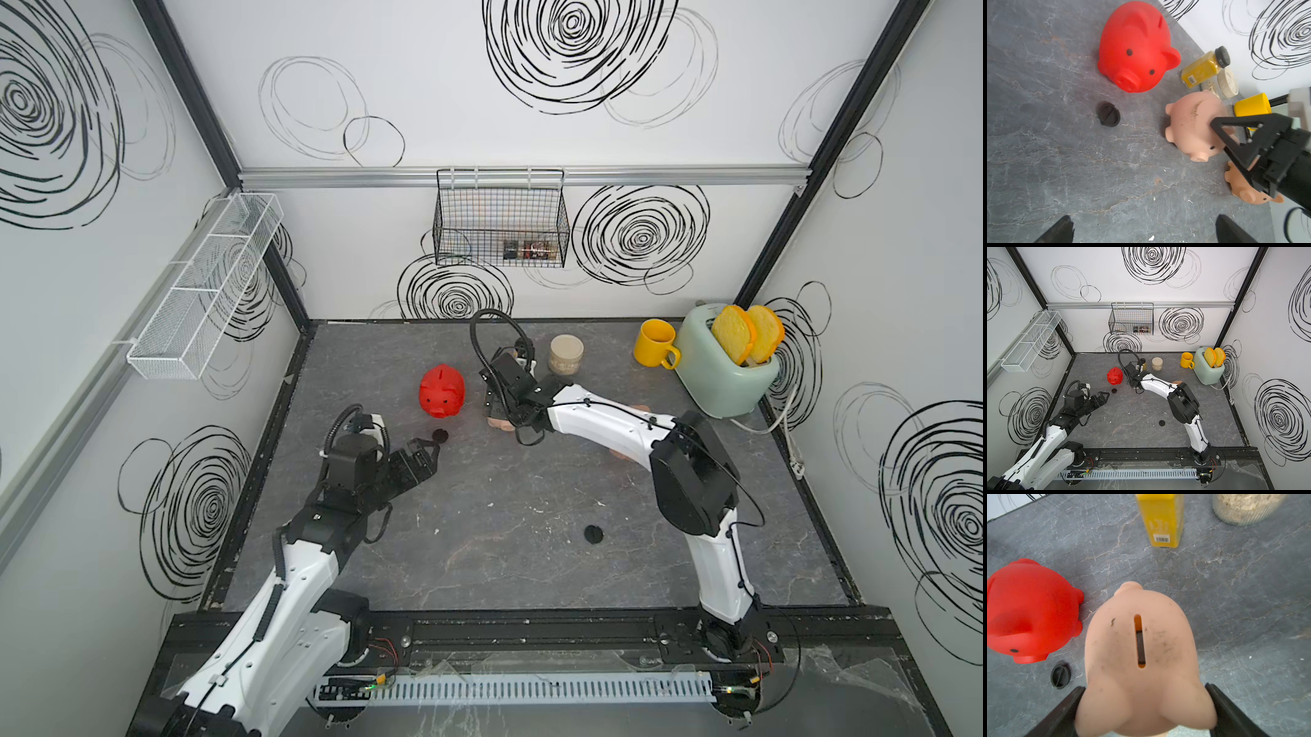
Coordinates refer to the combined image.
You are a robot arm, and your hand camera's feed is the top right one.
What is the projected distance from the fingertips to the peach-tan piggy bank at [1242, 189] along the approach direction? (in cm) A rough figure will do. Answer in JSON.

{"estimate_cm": 22}

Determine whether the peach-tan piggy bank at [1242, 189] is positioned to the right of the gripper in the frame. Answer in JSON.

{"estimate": true}

